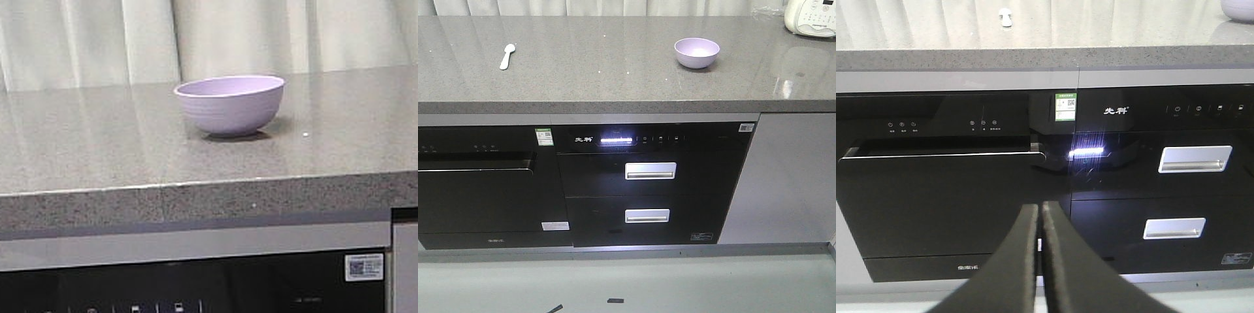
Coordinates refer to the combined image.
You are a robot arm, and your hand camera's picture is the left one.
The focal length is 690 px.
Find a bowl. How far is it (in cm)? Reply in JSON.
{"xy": [228, 103], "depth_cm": 76.9}
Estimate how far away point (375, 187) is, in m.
0.658
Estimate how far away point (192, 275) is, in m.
0.720
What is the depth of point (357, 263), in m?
0.712
